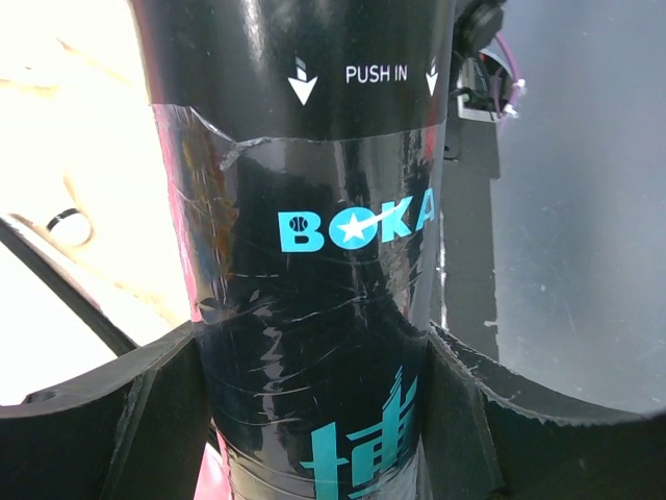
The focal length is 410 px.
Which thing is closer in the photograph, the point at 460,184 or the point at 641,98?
the point at 460,184

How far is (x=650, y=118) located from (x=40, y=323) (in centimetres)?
62.1

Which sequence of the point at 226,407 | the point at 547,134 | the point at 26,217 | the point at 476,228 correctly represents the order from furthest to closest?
1. the point at 547,134
2. the point at 476,228
3. the point at 26,217
4. the point at 226,407

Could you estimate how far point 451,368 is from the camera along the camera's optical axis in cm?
9.3

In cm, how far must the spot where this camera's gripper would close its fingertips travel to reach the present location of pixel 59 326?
25.2

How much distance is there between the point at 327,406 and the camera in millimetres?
89

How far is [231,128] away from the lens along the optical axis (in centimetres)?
6.8

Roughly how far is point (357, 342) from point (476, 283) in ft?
1.002

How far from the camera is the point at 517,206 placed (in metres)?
0.395

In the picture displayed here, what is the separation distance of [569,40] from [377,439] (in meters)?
0.544

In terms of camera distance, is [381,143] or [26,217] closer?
[381,143]

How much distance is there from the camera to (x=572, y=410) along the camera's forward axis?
0.065 metres

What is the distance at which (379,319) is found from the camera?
0.280ft

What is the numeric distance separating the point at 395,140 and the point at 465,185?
0.345 metres

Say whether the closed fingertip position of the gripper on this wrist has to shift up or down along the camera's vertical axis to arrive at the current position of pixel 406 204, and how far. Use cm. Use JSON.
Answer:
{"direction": "up", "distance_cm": 3.4}

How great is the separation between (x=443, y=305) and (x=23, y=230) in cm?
35.4

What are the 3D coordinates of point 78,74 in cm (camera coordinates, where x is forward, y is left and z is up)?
(38.5, 25.1, 17.2)

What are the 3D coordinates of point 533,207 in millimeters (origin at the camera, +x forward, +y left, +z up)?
(397, -190, 45)

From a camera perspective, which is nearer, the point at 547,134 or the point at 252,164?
the point at 252,164

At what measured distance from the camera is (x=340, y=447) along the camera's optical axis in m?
0.095

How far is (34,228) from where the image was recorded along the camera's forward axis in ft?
1.056

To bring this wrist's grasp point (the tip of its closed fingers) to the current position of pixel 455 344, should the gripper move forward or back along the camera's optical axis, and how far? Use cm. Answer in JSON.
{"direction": "back", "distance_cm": 3.8}

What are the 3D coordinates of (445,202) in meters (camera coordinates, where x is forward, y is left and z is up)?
(0.388, -0.102, 0.048)

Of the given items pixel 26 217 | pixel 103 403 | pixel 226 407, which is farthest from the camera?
pixel 26 217

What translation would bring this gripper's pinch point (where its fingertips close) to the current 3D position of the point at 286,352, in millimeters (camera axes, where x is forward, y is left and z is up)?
(-64, 3, 4)

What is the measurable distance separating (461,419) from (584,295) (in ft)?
1.158

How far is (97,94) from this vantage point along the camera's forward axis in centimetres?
38.2
